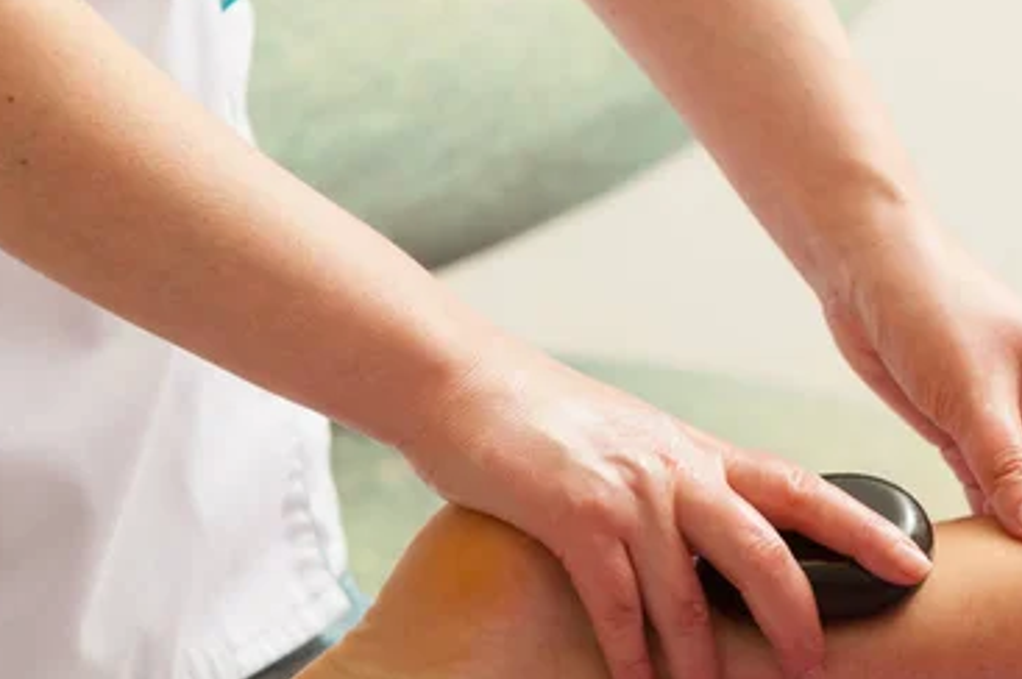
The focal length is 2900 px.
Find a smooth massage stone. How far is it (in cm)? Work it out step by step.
Pixel: (839, 569)
Edge pixels: (719, 610), (925, 518)
Apparent size = sqrt((925 - 719)**2 + (610 - 518)**2) = 226 px
Real size ~ 7.0 cm
Distance from the camera = focal length * real size / apparent size = 2900 * 7.0 / 226 = 89.8 cm
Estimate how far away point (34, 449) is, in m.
1.040
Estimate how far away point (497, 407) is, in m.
0.893
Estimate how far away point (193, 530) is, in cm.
111.2
